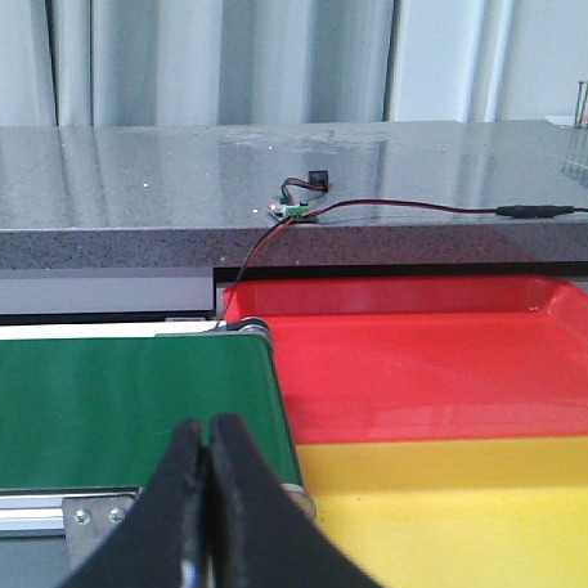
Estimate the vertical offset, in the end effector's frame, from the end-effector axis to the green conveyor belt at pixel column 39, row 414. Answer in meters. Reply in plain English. The up/down move of the end effector in its own frame that lines it up with the green conveyor belt at pixel column 39, row 414 is 0.113 meters down.
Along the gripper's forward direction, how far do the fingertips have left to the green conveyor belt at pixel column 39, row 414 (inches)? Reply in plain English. Along where the gripper points, the separation between its tips and the green conveyor belt at pixel column 39, row 414 is 8.0 inches.
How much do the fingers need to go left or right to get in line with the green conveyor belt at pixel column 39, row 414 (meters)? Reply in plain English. Measured sideways from the fingers, the position of the green conveyor belt at pixel column 39, row 414 is 0.093 meters to the left.
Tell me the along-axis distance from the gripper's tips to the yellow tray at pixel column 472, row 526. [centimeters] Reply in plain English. Counting only the direction the gripper points, the yellow tray at pixel column 472, row 526 is ahead of the jaw tips by 19.3 centimeters.
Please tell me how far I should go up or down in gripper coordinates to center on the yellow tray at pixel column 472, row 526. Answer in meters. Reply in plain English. The up/down offset of the yellow tray at pixel column 472, row 526 from the tool axis, in the gripper's own frame, is 0.177 meters down.
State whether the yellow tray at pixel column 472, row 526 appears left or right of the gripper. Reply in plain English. The lateral correction needed for the yellow tray at pixel column 472, row 526 is to the right.
